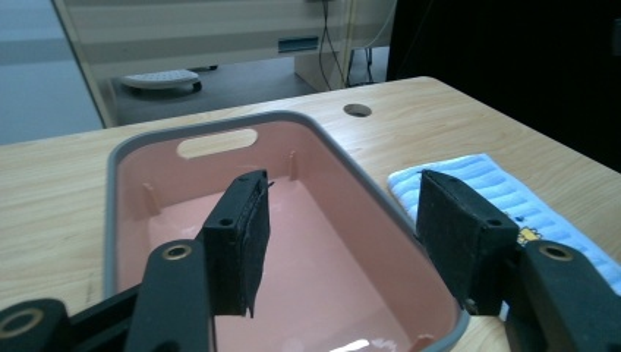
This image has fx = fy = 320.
Q1. Find the folded blue striped towel and give the pixel. If something is missing from the image, reply 'n/a'.
A1. column 506, row 192

Q2. What depth would a depth sensor at the camera report for pixel column 195, row 97 in millimeters?
A2. 1801 mm.

